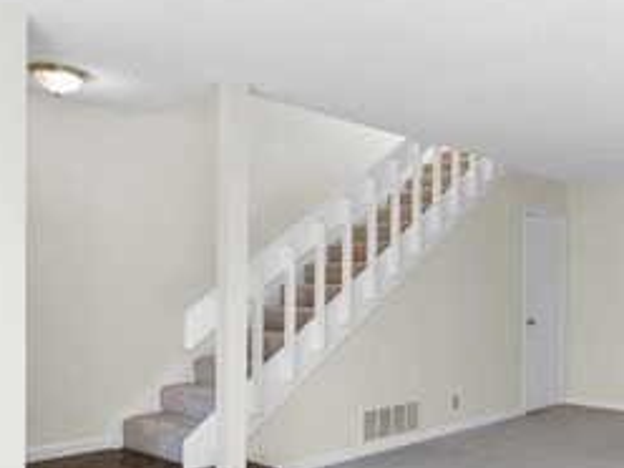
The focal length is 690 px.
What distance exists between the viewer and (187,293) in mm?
5755

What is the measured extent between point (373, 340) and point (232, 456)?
5.19 feet

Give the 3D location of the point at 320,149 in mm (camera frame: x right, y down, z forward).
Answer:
(154, -774, 6792)

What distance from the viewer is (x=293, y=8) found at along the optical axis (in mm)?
3198

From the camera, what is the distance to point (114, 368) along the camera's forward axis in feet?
17.6

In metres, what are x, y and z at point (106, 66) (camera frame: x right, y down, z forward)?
(-1.03, -0.89, 4.32)

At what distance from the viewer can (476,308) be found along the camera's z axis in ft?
20.2

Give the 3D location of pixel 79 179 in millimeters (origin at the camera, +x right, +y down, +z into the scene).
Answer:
(-1457, -332, 5312)

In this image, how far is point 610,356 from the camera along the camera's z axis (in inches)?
261

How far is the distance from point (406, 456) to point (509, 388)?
180 cm

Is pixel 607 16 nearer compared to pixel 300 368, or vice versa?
pixel 607 16

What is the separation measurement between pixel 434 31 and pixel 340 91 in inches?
47.2

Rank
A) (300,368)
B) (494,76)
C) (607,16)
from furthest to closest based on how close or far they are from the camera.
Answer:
1. (300,368)
2. (494,76)
3. (607,16)

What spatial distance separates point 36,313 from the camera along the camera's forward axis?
16.6 feet

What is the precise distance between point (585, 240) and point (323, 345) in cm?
349

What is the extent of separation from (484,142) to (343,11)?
2640 mm

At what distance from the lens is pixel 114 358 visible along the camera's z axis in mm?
5377

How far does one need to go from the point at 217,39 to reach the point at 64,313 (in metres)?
2.41

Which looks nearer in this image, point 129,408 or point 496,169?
point 129,408

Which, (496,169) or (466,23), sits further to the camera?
(496,169)

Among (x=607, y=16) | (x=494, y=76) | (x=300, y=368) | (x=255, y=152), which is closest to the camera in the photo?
(x=607, y=16)

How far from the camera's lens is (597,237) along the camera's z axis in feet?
22.4

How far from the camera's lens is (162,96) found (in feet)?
16.2
